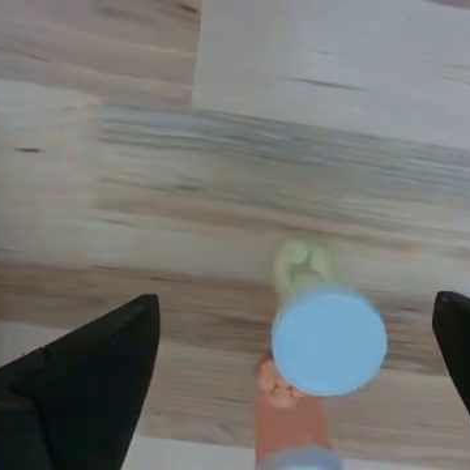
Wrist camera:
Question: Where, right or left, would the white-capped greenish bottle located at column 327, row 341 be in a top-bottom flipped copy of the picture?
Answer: right

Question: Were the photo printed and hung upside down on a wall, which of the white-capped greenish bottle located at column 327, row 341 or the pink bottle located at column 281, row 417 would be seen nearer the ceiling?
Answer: the pink bottle

